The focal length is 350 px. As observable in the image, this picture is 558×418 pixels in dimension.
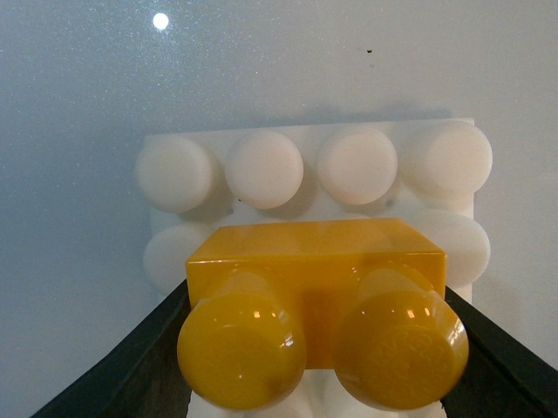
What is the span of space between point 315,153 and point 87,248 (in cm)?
10.2

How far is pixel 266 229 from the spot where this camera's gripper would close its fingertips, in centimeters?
2.2

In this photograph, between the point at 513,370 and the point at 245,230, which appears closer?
the point at 513,370

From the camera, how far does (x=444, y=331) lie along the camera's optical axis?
0.206 feet

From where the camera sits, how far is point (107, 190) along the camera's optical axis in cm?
14.2

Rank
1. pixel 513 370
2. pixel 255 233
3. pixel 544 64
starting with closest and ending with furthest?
pixel 513 370
pixel 255 233
pixel 544 64

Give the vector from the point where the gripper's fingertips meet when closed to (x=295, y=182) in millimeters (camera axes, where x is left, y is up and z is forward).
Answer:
(4, 31, 8)

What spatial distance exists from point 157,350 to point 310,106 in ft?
0.327

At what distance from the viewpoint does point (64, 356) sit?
151 millimetres

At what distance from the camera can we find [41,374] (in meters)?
0.153

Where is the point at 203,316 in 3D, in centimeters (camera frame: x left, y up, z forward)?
(1.4, -2.0, 6.6)

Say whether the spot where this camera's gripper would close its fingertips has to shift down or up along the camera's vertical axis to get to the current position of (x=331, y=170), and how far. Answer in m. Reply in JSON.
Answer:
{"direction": "up", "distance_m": 0.035}

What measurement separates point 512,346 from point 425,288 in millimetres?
20

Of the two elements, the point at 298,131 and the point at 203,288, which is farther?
the point at 298,131

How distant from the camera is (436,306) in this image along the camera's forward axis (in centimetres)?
6.5

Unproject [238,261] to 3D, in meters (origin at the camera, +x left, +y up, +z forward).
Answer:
(0.009, -0.011, 0.078)

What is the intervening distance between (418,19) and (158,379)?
0.141 meters

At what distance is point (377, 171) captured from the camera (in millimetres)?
109

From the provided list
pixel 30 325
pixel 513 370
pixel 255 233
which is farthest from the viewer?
pixel 30 325

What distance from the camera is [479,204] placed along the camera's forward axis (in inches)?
5.31

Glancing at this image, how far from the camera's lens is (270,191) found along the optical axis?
11.0 centimetres

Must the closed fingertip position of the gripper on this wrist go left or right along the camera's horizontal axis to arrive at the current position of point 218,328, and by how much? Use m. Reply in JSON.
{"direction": "left", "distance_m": 0.020}

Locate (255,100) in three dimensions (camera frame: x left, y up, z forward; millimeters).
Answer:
(9, 43, 133)

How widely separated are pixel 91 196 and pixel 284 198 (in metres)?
0.085

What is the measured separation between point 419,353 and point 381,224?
51 mm

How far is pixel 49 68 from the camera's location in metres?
0.136
